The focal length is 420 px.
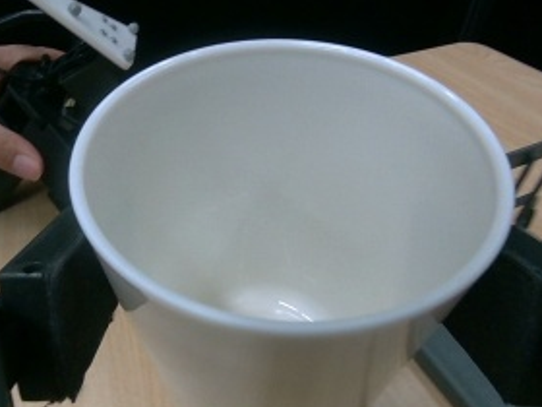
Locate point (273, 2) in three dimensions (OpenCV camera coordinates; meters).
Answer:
(0.005, -0.435, 0.914)

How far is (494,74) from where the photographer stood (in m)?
0.486

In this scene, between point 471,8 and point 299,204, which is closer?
point 299,204

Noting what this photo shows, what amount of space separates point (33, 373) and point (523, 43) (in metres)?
1.580

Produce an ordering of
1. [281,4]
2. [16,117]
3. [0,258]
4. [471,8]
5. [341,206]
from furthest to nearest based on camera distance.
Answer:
[471,8]
[281,4]
[0,258]
[16,117]
[341,206]

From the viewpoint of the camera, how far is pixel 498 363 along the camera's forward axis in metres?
0.079

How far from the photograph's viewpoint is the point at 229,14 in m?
0.868

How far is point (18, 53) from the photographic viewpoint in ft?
0.800

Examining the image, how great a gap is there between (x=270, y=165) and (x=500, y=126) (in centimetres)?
36.5

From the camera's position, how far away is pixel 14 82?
22.8 cm

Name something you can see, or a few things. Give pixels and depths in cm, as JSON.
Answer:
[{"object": "white paper cup", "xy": [293, 210], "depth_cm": 12.6}]

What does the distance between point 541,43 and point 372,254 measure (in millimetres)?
1488

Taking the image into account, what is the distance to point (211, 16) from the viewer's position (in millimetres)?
846

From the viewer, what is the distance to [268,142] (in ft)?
0.361

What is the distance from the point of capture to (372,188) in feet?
0.339

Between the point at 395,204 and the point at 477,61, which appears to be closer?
the point at 395,204

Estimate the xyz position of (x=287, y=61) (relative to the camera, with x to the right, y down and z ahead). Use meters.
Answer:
(0.003, -0.032, 0.095)

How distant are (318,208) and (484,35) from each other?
4.871ft
